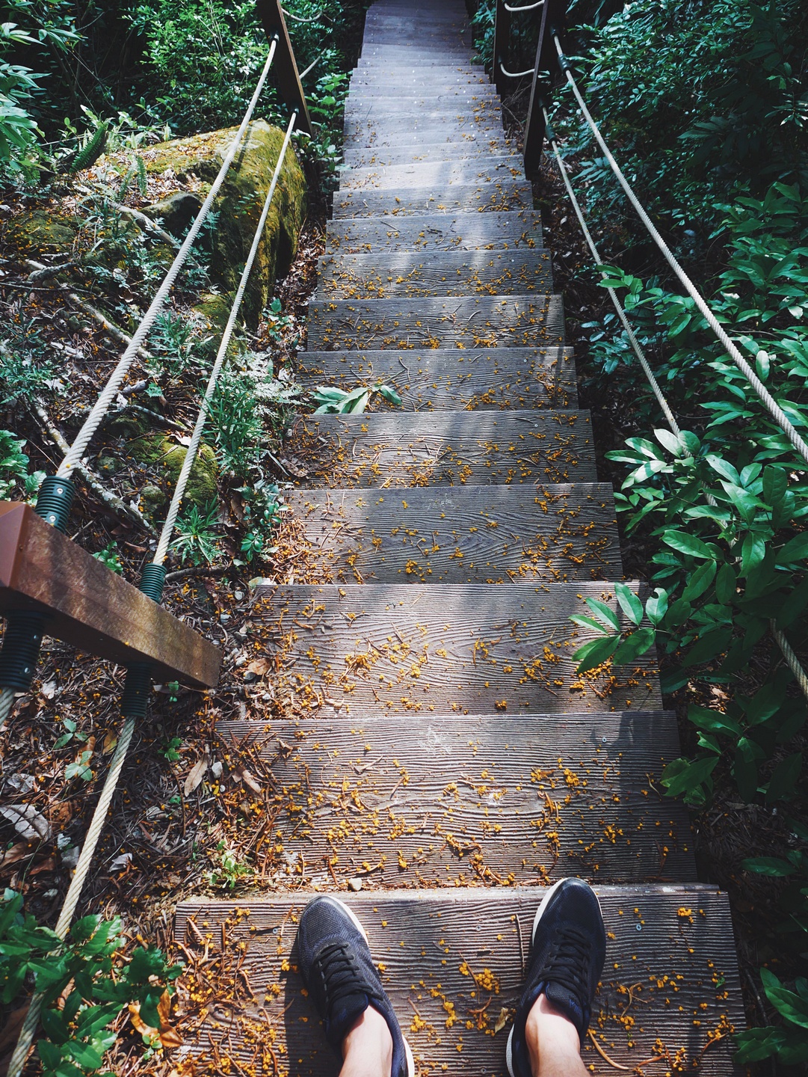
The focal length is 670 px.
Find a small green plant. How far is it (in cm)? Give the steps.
Location: (350, 399)
Edge pixels: (315, 402), (397, 393)
Span in the image = sqrt((397 - 315)^2 + (402 - 393)^2) = 82 px
Physical span ≈ 28.6 cm
Depth = focal length * physical span / span in the image = 670 * 28.6 / 82 = 233.7 cm
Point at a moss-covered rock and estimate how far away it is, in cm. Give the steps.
Location: (242, 203)
Edge pixels: (212, 132), (266, 303)
Span in the image = sqrt((266 - 212)^2 + (303 - 132)^2) = 179 px
Physical span ≈ 67.3 cm
Depth = focal length * physical span / span in the image = 670 * 67.3 / 179 = 251.9 cm
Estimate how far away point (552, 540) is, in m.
1.928
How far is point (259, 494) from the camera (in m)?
1.979
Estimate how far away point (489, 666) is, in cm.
169.4
